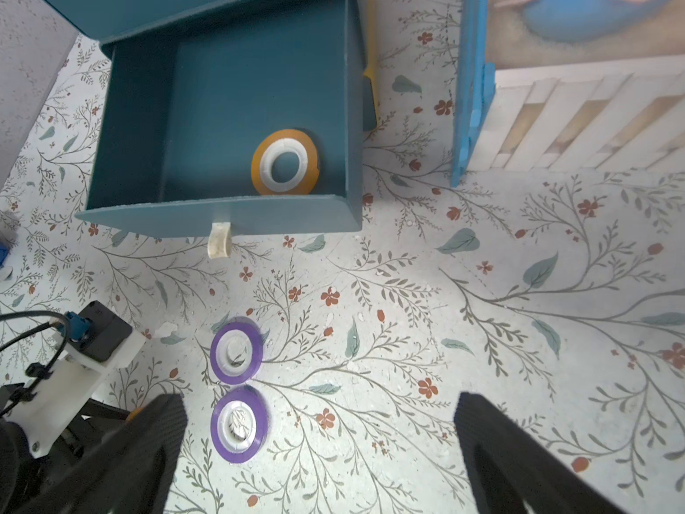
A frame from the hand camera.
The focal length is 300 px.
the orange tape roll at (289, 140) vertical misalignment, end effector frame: up: 52 millimeters
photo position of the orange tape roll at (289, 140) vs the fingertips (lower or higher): higher
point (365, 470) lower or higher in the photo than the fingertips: lower
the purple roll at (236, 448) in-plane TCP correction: left: 77 millimeters / down: 187 millimeters
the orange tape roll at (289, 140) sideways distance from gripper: left: 25 millimeters
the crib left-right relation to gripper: right
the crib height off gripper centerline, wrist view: up: 74 millimeters
